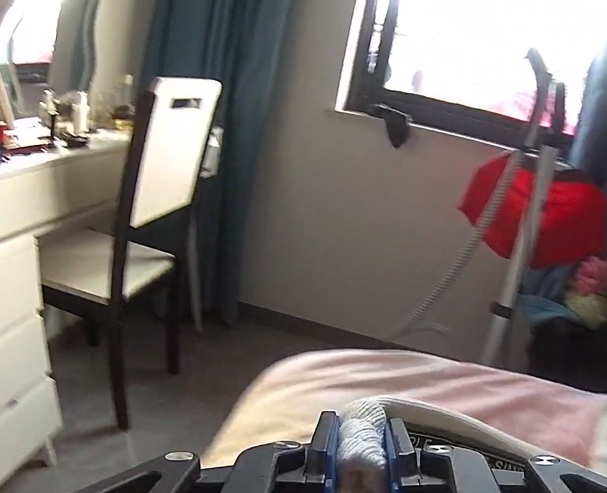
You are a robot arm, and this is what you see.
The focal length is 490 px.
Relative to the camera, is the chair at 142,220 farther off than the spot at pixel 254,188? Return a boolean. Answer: False
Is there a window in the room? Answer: Yes, there is.
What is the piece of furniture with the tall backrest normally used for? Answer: It is normally used for sitting on.
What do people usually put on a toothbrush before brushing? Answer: Toothpaste
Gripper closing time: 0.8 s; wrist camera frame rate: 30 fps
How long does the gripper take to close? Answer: 0.8 s
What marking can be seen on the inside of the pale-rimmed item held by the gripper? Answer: It has a dark label with pale lettering on it.
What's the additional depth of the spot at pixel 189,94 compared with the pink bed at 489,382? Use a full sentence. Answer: The distance from the camera to the spot at pixel 189,94 exceeds that to the pink bed at 489,382 by 59.0 cm.
